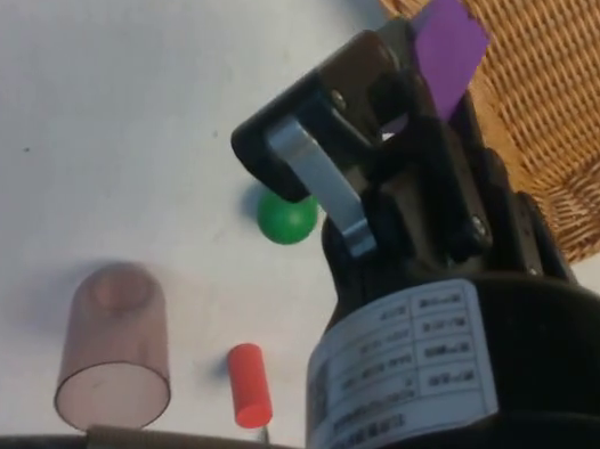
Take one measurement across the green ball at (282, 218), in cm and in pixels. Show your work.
True size ≈ 3.9 cm
Opposite edges: (257, 214), (314, 224)
Apparent size = √((314 - 257)² + (224 - 214)²) = 58 px
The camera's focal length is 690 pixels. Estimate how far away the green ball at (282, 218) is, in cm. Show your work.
Depth = focal length · true size / apparent size = 690 · 3.9 / 58 = 46.4 cm
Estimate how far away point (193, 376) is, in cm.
58.0
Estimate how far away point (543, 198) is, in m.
0.523
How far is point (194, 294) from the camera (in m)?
0.529
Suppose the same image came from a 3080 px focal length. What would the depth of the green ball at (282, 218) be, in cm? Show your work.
Depth = focal length · true size / apparent size = 3080 · 3.9 / 58 = 207.1 cm
